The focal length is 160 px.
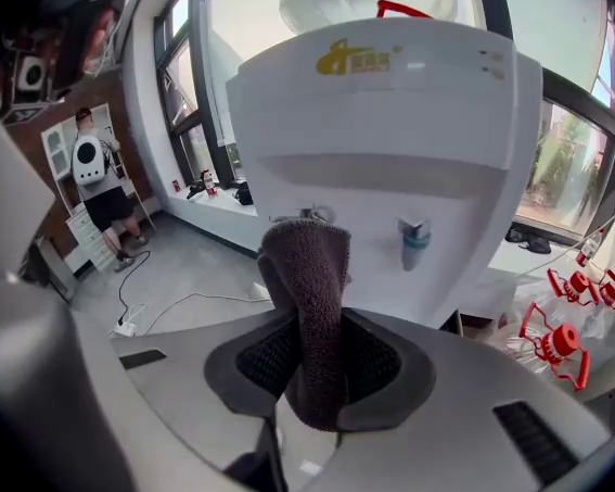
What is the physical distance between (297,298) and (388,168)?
0.128 metres

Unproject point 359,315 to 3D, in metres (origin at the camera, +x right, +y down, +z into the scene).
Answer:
(0.030, 0.042, 0.092)

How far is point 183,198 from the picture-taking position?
57.31 inches

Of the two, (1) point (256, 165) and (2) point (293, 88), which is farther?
(1) point (256, 165)

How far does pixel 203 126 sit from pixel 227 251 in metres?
1.043

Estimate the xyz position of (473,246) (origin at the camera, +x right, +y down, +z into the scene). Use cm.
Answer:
(16.6, 0.4, 12.0)

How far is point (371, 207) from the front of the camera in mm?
178

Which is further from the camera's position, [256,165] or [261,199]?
[261,199]

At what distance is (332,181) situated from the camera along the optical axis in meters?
0.170

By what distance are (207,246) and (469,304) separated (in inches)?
74.17

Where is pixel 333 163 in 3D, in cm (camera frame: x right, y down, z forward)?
(2.4, -7.9, 14.4)

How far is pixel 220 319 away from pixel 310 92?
1170 millimetres

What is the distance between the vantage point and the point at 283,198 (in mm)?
203

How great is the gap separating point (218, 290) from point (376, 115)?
1276 mm

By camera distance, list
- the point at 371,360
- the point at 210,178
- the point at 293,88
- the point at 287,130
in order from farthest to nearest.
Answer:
the point at 210,178 → the point at 287,130 → the point at 293,88 → the point at 371,360

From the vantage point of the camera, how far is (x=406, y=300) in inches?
9.47

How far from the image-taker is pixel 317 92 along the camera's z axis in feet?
0.330

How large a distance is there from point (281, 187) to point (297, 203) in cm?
2.9

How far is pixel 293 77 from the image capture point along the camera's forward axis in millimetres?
99

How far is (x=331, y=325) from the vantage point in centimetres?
9.4

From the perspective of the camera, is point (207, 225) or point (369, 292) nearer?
point (369, 292)

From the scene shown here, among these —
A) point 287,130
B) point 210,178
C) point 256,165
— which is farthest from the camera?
point 210,178

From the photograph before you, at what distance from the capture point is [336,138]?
0.394 feet
